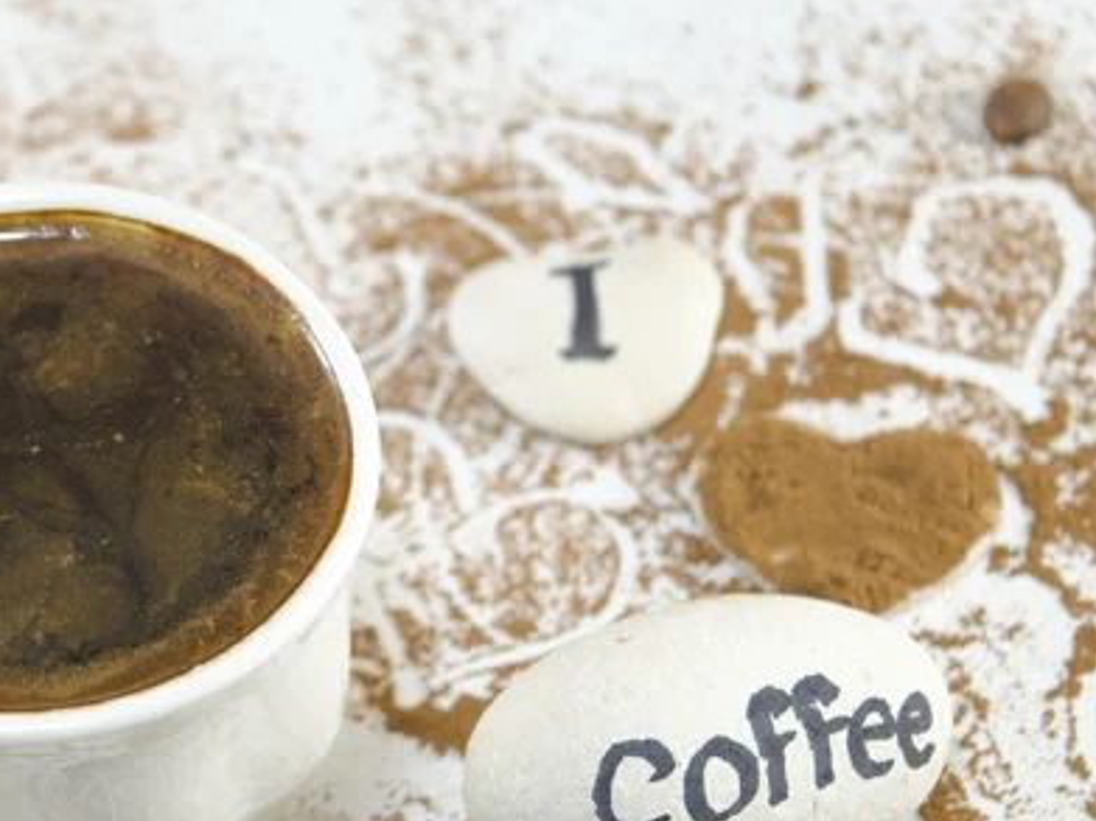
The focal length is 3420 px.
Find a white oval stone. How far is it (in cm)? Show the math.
Position in the image: (704, 749)
Endpoints: (469, 799), (946, 699)
Size in pixels = √((946 - 469)² + (799 - 699)²) = 487 px
Real size ≈ 4.7 cm
Distance from the camera = focal length × real size / size in pixels = 3420 × 4.7 / 487 = 33.0 cm
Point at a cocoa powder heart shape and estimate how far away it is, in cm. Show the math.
Position in the image: (847, 508)
Endpoints: (702, 497), (996, 519)
Size in pixels = √((996 - 702)² + (519 - 497)²) = 295 px
Real size ≈ 3.2 cm
Distance from the camera = focal length × real size / size in pixels = 3420 × 3.2 / 295 = 37.1 cm
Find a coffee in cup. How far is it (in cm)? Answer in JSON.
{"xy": [29, 458], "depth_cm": 32.6}
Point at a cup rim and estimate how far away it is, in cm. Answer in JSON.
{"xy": [99, 710], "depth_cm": 30.7}
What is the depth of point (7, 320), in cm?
33.7
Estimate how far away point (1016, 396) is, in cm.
38.0
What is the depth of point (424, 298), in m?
0.395
